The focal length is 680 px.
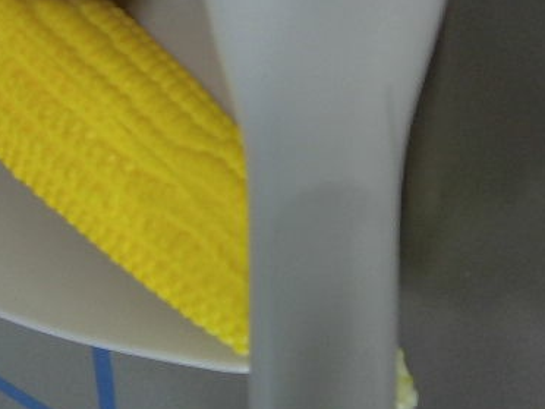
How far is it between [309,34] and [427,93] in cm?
6.1

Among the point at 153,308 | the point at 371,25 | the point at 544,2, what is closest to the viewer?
the point at 371,25

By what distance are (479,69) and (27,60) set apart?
0.351 ft

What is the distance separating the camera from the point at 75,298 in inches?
7.33

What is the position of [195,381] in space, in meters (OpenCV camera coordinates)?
(-0.029, 0.066, 0.257)

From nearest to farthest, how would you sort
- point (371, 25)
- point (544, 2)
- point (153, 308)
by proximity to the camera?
point (371, 25) → point (544, 2) → point (153, 308)

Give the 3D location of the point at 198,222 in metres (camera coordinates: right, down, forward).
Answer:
(-0.017, 0.004, 0.155)

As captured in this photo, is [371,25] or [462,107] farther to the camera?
[462,107]

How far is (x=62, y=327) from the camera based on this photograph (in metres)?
0.18

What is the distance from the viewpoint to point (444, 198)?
0.563 feet

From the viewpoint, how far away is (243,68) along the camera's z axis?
11.6 centimetres

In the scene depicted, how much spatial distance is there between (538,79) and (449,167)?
31 millimetres

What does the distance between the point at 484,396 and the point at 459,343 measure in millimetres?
16

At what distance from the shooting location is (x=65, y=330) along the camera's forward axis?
18.3 centimetres

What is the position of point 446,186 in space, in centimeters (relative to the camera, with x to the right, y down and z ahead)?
(4.3, -0.4, 17.0)

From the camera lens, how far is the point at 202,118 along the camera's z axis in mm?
164

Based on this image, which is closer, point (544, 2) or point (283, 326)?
point (283, 326)

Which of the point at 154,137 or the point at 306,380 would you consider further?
the point at 154,137

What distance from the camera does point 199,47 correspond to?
7.29 inches

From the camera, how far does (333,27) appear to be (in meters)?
0.11

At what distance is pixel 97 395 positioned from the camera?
0.981 feet

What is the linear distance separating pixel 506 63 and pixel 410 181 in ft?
0.13

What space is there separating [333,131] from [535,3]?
6.2cm
